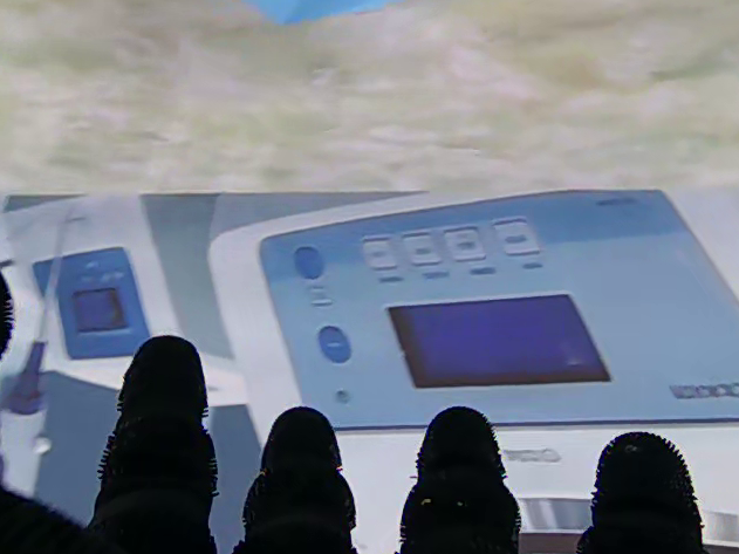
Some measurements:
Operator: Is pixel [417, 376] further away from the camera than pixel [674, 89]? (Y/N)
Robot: Y.
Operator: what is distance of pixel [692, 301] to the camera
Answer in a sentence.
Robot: Pixel [692, 301] sits about 46.8 cm away.
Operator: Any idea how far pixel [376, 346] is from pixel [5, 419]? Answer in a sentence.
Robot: The distance is about 33.3 cm.
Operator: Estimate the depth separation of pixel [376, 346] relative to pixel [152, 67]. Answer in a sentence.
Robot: The gap is 20.6 cm.
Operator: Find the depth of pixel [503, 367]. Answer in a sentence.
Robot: I'd say 47.3 cm.
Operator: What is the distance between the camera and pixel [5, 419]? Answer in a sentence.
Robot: Its depth is about 52.8 cm.
